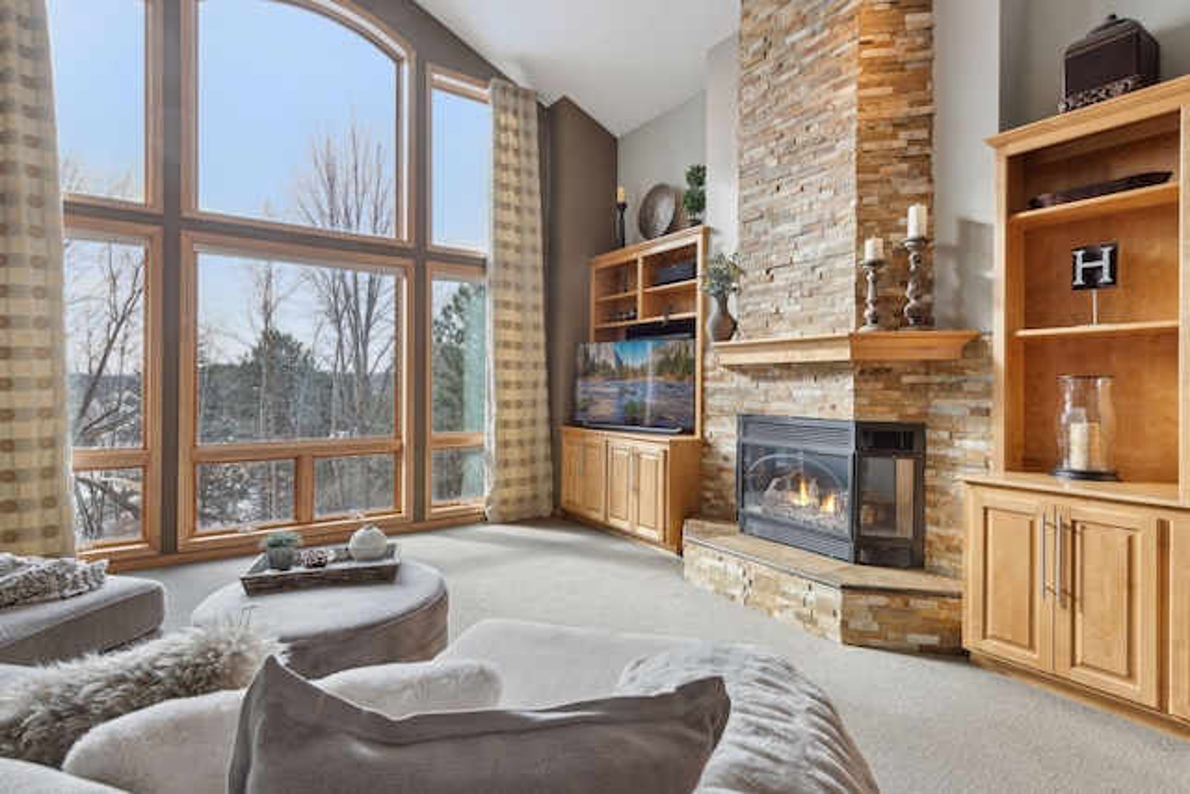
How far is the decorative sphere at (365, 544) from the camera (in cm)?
253.1
